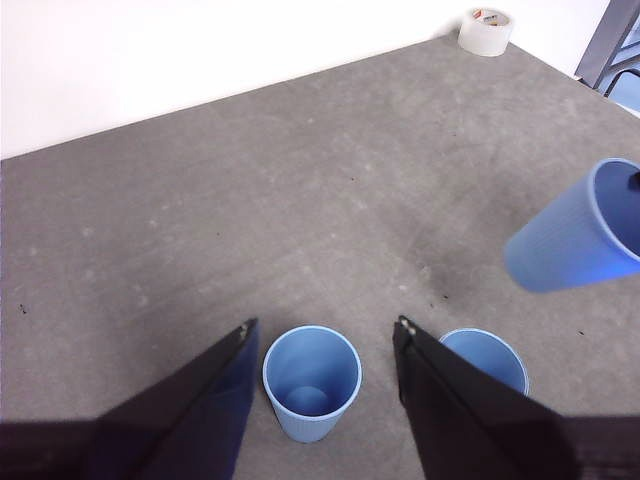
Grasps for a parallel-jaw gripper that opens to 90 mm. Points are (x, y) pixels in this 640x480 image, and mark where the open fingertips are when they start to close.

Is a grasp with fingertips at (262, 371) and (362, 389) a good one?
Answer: Yes

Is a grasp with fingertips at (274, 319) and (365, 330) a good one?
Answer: No

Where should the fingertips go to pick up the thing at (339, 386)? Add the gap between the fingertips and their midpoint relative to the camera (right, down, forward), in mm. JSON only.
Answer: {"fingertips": [[261, 374], [362, 388]], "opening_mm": 90, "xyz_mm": [-14, 124, 402]}

